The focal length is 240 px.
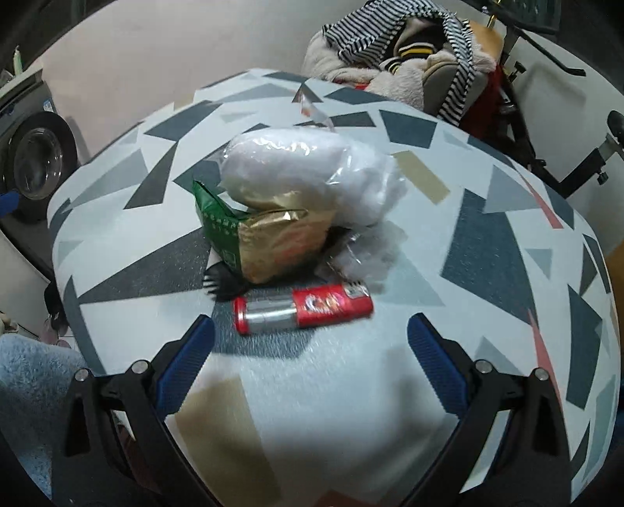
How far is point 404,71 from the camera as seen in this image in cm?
43.3

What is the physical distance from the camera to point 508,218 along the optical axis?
20.9 cm

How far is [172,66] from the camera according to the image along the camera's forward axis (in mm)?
655

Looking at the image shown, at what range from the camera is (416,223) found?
0.194 m

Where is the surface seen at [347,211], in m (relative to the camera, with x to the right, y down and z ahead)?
(0.019, -0.022, 0.130)

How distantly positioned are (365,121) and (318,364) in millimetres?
325

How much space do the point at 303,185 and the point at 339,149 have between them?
3.2cm

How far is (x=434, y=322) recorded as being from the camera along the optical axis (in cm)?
14.2

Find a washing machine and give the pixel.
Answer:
(35, 156)

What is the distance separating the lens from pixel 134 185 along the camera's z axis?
0.217 metres

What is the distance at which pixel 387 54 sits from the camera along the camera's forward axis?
52.6 cm

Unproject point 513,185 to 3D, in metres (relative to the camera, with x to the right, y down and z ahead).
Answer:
(0.303, -0.099, 0.255)

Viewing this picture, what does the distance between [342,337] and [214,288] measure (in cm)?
9.0

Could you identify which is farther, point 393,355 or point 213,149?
point 213,149

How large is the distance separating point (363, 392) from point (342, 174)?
4.81 inches

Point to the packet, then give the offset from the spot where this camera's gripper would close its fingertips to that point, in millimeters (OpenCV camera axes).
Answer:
(261, 241), offset (-29, -41, 2)

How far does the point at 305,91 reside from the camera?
0.384 metres

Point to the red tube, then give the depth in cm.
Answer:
(304, 308), 13.8 cm

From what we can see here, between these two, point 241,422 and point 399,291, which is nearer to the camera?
point 241,422

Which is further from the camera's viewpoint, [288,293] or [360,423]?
[288,293]

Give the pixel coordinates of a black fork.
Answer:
[222,286]
